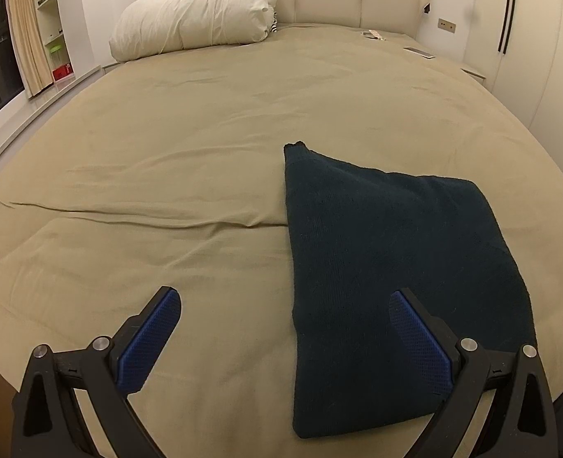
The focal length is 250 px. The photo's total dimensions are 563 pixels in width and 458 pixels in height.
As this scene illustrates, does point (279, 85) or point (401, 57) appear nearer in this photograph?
point (279, 85)

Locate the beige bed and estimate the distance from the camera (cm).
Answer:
(168, 182), 29.7 cm

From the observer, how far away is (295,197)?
0.859ft

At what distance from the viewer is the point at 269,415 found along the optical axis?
5.59 inches

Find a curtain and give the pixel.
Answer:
(24, 33)

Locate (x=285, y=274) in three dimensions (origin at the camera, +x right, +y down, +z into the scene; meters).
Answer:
(0.003, 0.038, 0.214)

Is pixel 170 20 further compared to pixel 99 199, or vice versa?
pixel 170 20

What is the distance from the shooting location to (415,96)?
0.48m

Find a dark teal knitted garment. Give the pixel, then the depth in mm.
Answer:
[391, 264], 201 mm

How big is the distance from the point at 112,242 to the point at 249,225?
159mm

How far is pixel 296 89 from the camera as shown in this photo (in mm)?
487

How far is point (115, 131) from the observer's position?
1.336 ft

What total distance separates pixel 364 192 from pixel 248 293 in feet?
0.51

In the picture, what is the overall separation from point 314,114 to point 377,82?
0.28 m

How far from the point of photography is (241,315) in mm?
191

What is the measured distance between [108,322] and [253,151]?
27.4 cm

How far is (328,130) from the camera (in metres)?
0.37

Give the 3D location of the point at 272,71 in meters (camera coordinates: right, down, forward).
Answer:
(-0.026, -0.411, 0.574)

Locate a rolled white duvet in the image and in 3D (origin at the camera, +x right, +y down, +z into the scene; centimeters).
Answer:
(197, 22), at (-36.3, -86.5, 76.3)

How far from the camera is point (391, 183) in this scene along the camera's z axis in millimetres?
261

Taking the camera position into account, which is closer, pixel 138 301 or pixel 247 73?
pixel 138 301
